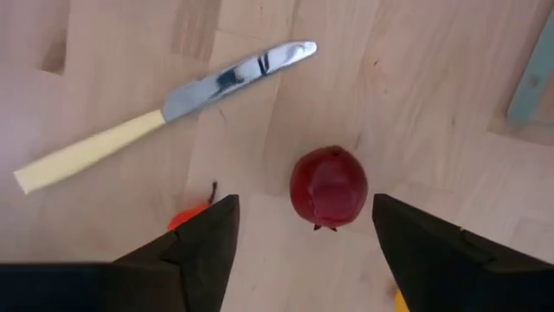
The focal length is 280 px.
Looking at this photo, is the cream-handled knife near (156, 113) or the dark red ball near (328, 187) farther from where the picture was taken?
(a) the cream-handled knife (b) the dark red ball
(a) the cream-handled knife
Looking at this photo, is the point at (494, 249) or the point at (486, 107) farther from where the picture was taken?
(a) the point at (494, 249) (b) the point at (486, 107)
(b) the point at (486, 107)
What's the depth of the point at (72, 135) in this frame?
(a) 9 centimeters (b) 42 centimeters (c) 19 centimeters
(c) 19 centimeters
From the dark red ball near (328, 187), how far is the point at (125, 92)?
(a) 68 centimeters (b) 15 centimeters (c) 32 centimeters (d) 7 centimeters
(b) 15 centimeters
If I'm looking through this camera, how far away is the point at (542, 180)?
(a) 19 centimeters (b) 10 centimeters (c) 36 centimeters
(a) 19 centimeters
